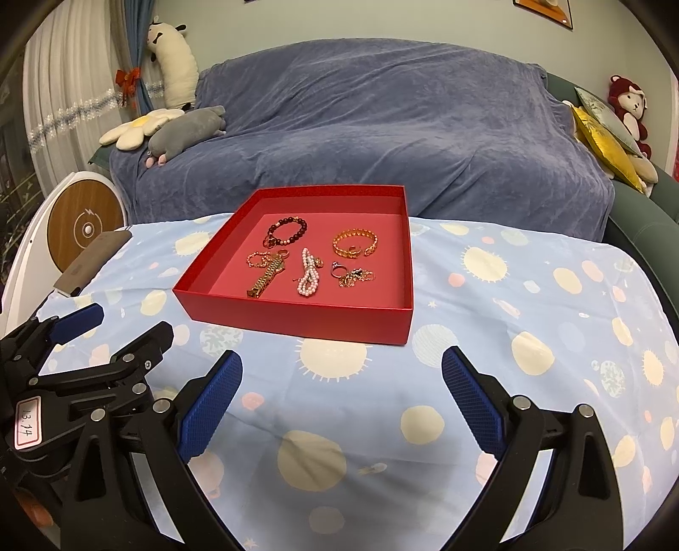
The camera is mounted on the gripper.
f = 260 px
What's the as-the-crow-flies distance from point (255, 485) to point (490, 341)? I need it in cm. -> Approx. 24.0 centimeters.
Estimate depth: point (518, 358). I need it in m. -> Approx. 0.195 meters.
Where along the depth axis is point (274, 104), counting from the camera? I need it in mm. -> Approx. 1041 millimeters.
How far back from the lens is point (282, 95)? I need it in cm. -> Approx. 102.1 centimeters.
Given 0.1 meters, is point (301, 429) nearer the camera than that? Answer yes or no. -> No.
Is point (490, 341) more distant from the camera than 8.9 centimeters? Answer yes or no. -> Yes.
